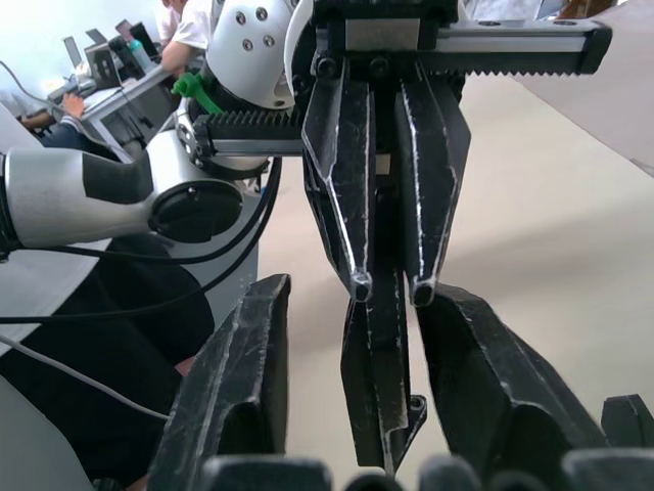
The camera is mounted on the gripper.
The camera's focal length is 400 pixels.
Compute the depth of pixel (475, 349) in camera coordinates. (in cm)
6.8
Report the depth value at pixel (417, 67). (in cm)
10.0
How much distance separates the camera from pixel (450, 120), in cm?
8.9
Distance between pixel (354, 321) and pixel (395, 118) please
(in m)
0.048
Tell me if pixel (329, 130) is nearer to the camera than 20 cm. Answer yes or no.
yes
